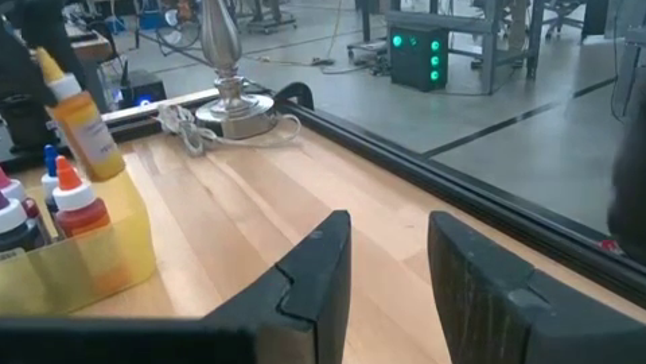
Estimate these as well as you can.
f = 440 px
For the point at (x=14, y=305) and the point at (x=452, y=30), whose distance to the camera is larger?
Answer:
the point at (x=452, y=30)
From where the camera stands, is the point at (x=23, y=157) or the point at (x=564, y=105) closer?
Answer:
the point at (x=23, y=157)
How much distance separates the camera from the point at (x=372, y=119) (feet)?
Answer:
roughly 11.5 feet
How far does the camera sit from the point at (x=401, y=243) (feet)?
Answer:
roughly 1.3 feet
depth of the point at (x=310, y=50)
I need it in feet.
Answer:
roughly 16.5 feet
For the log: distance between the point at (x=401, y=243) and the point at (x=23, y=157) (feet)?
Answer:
roughly 1.9 feet
